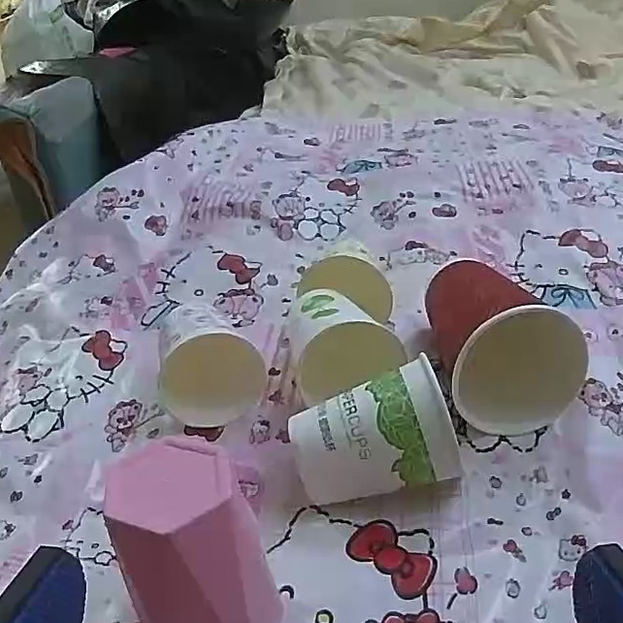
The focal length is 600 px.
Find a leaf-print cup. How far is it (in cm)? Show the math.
Position in the image: (387, 434)
Edges: (297, 462), (447, 413)
Size in the image = √((447 - 297)² + (462 - 413)²) = 158 px
Physical size ≈ 8.1 cm
Depth = focal length × physical size / size in the image = 600 × 8.1 / 158 = 30.8 cm
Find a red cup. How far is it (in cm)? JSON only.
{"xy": [516, 355], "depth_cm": 33.2}
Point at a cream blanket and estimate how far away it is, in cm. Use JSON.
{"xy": [619, 40], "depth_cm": 118.8}
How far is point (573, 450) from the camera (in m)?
0.340
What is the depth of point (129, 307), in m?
0.526
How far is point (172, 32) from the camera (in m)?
1.123
